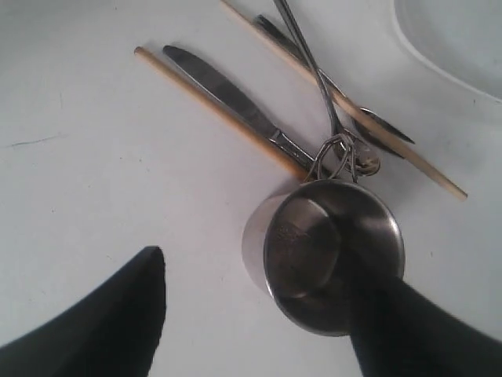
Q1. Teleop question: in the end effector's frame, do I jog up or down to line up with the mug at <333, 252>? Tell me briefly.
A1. You'd move down.

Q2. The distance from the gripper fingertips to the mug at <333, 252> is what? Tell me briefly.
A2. That's about 180mm.

